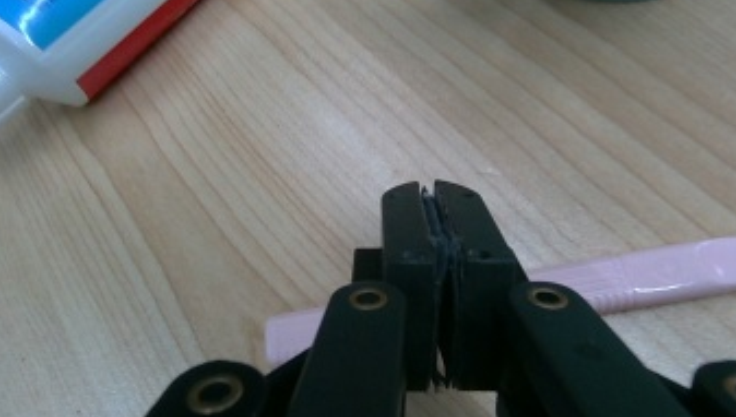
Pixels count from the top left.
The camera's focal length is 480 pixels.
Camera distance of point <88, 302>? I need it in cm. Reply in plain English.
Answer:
It's about 13.2 centimetres away.
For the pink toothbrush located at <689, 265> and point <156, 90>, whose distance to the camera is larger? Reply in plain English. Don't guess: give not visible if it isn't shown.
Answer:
Point <156, 90>, I'd say.
